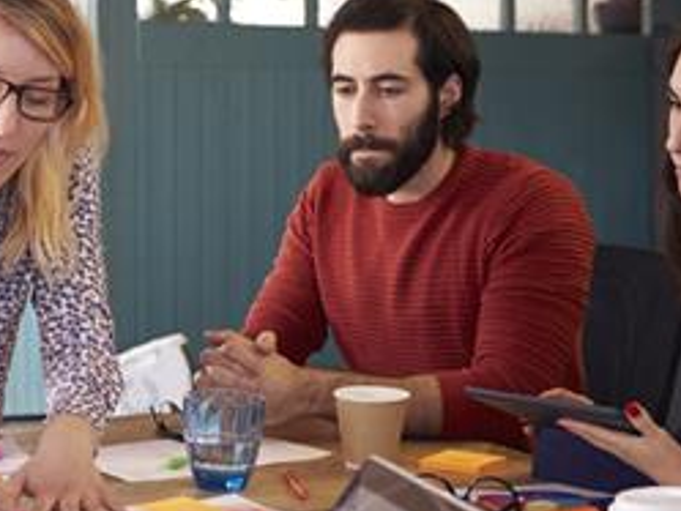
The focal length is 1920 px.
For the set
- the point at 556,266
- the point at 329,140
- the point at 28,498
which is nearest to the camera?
the point at 28,498

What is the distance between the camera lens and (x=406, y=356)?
325 centimetres

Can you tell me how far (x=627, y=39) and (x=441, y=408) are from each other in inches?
118

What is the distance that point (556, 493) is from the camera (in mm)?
2168

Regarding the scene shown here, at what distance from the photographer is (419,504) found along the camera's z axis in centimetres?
145

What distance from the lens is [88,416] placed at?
245 cm

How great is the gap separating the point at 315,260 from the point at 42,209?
90 cm

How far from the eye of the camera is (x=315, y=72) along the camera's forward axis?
494 centimetres

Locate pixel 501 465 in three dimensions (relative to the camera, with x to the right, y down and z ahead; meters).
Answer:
(0.19, 0.26, 2.36)

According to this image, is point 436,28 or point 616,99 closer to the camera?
point 436,28

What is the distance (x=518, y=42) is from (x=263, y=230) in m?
0.92

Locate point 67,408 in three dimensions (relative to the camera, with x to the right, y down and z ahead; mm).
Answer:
(-351, 198, 2453)

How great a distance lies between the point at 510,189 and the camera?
324 cm

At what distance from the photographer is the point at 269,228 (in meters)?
4.93

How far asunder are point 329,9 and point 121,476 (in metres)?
2.80

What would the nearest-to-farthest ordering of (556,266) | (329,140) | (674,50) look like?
(674,50), (556,266), (329,140)

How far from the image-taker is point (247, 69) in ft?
15.8

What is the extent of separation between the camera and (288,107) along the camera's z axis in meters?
4.90

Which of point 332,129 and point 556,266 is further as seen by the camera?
point 332,129

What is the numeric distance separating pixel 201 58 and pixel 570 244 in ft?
5.79

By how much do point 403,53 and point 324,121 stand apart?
1.66m

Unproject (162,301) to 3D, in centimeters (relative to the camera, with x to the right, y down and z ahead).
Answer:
(-44, 12, 475)

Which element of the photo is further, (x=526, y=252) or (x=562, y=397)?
(x=526, y=252)
